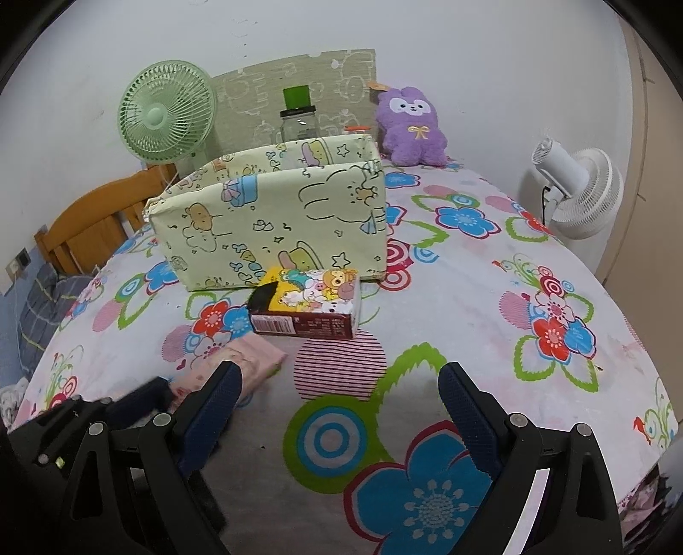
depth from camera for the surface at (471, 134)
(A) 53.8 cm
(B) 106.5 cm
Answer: (A)
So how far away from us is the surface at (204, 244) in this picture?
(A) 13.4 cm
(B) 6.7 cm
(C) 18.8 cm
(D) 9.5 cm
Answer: (C)
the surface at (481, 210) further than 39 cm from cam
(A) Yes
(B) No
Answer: (B)
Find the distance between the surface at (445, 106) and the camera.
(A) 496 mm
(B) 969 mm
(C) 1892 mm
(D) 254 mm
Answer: (A)
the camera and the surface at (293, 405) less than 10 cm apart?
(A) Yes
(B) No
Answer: (B)
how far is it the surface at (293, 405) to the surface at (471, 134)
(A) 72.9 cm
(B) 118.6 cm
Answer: (A)
